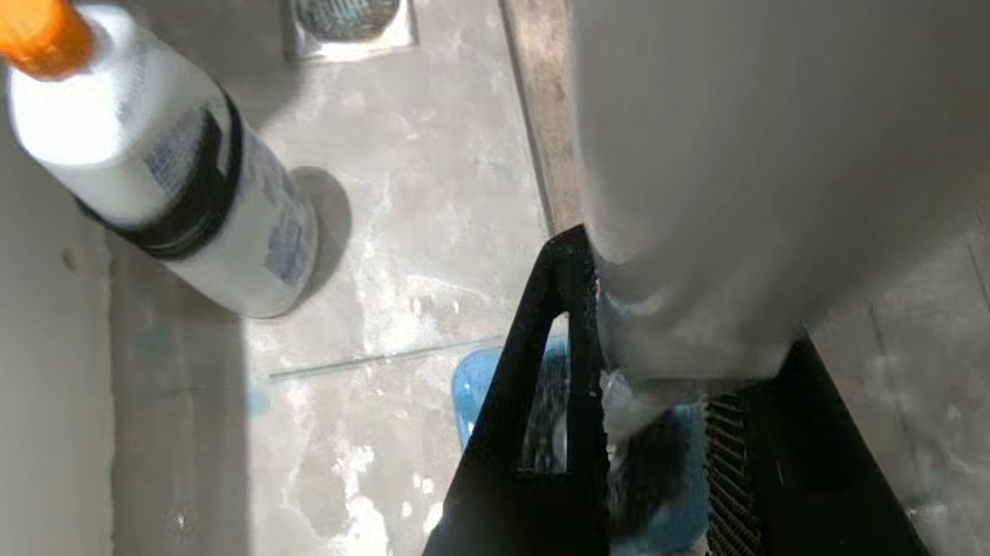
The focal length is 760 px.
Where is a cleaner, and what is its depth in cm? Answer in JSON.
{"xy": [128, 124], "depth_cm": 30.1}
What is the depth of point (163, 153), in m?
0.32
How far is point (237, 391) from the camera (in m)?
0.49
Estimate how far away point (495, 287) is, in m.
0.52
